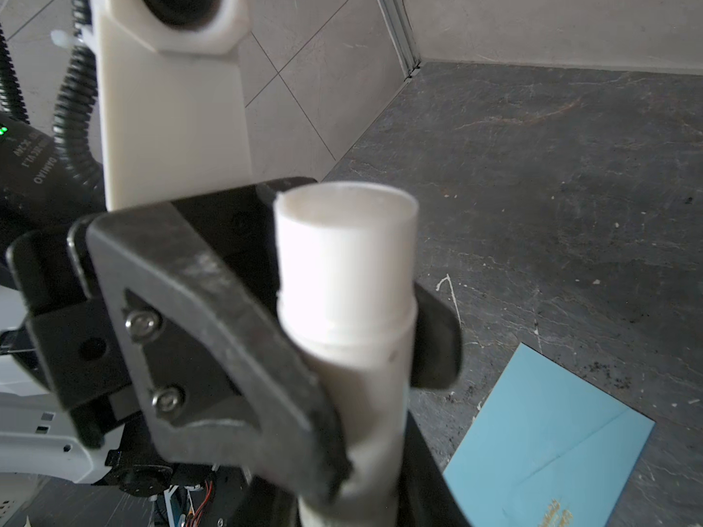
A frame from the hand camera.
If the photo is flipped horizontally, on which side of the light blue envelope seen at <543, 461> would the white glue stick seen at <344, 224> appear: right or left?
=> right
After a left-right mirror of this image, would the light blue envelope seen at <543, 461> sit in the right or left half?
=> left
Suppose scene points in front of the lens get negative z values. Which object's z is the maximum of the two, the white glue stick seen at <344, 224> or the light blue envelope seen at <543, 461>?
=> the white glue stick
In pixel coordinates where y counts downward from the top row, which of the light blue envelope seen at <543, 461> or the white glue stick seen at <344, 224> has the larger y value?
=> the light blue envelope
